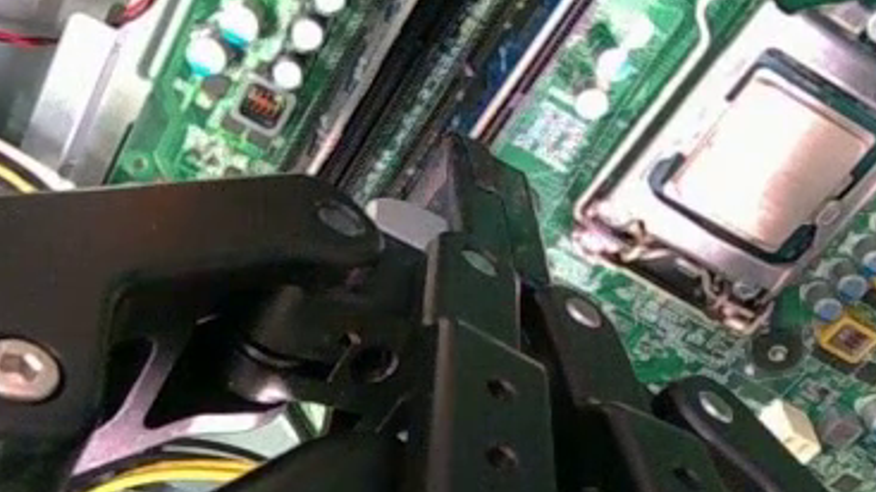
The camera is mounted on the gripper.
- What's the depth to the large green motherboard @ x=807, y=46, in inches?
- 7.1 in
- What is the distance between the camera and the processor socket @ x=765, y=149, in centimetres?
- 19.2 cm
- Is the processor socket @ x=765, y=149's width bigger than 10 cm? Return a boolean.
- False
